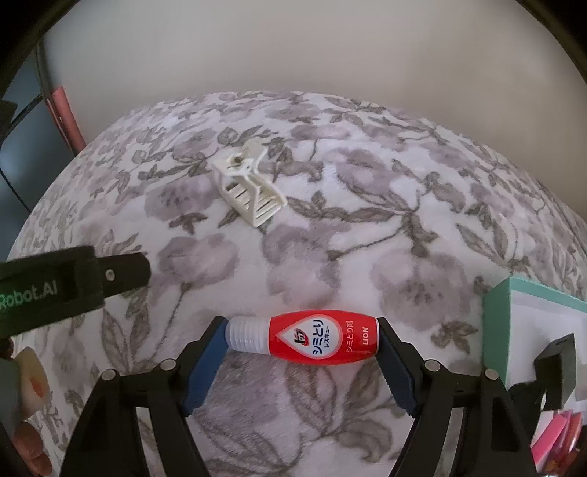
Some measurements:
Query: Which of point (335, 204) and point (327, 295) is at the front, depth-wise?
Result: Point (327, 295) is nearer the lens.
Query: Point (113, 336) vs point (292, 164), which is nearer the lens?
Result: Should be point (113, 336).
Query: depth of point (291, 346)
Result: The camera is 9.6 cm from point (291, 346).
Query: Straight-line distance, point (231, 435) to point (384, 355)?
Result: About 9.0 cm.
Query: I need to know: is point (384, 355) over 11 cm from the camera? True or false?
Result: False.
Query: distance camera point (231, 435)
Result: Estimated at 8.9 cm.
